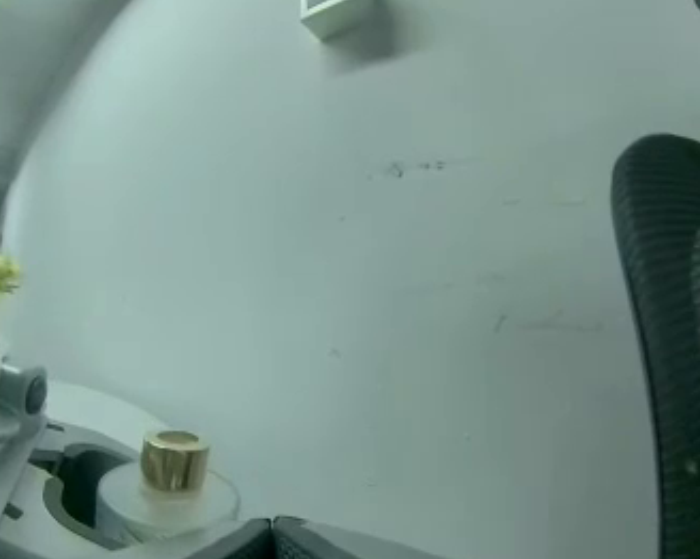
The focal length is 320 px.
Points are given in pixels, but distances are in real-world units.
<question>Please estimate how far point (491, 387) lies from point (244, 323). Tell me briefly.</question>
<answer>Approximately 279 mm.</answer>
<question>Less than 130 mm between the lens and point (491, 387)? True or false?</question>
<answer>false</answer>
<question>Tell me the distance from the camera to point (513, 432). Tell me briefly.</question>
<answer>Around 238 mm.</answer>
<question>Point (504, 112) from point (543, 139), distance? Answer in a sentence.</question>
<answer>It's about 40 mm.</answer>
<question>In this picture, how far from the camera is point (225, 203)? Answer in a sentence.</question>
<answer>It's about 406 mm away.</answer>
